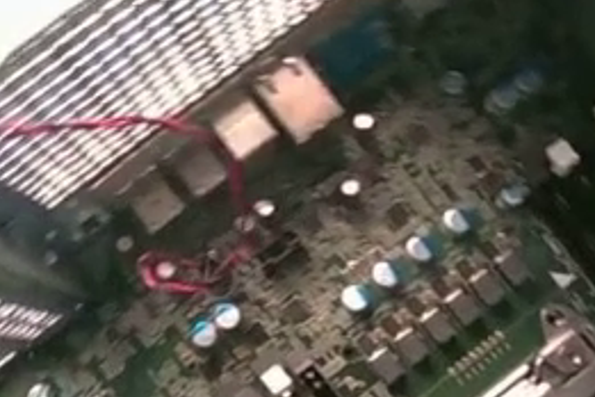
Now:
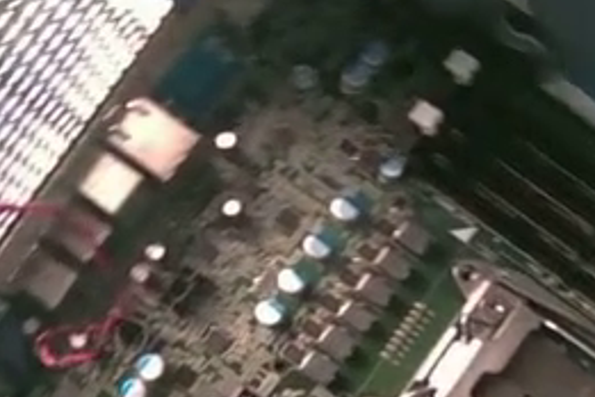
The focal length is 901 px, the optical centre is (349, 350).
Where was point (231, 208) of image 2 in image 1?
[349, 188]
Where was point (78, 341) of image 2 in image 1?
[166, 271]
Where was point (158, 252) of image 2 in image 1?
[267, 209]
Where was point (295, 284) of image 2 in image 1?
[388, 278]
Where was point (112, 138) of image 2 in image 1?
[260, 87]
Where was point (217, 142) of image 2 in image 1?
[355, 121]
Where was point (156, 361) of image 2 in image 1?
[233, 312]
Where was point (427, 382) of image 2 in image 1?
out of view
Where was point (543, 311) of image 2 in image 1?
out of view
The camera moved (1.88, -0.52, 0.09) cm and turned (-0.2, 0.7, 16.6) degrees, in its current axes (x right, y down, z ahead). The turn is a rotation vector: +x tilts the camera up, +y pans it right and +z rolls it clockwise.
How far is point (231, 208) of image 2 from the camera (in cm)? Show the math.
Match in image 1: (349, 188)
Lens distortion: small
Without the rotation = (349, 188) rotated by (0.2, -0.7, -16.6) degrees = (291, 193)
Parallax in x = 291 - 231 = 60 px
Pixels from centre = 291 - 349 = -58 px
Depth = (focal length × move right - pixels from centre × move ahead) / parallax = (901 × 1.88 - (-58) × 0.09) / 60 = (1693.88 - (-5.22)) / 60 = 1699.1 / 60 = 28.3 cm
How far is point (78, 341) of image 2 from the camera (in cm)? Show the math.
Match in image 1: (166, 271)
Lens distortion: small
Without the rotation = (166, 271) rotated by (0.2, -0.7, -16.6) degrees = (139, 325)
Parallax in x = 139 - 78 = 61 px
Pixels from centre = 139 - 349 = -210 px
Depth = (focal length × move right - pixels from centre × move ahead) / parallax = (901 × 1.88 - (-210) × 0.09) / 61 = (1693.88 - (-18.9)) / 61 = 1712.78 / 61 = 28.1 cm
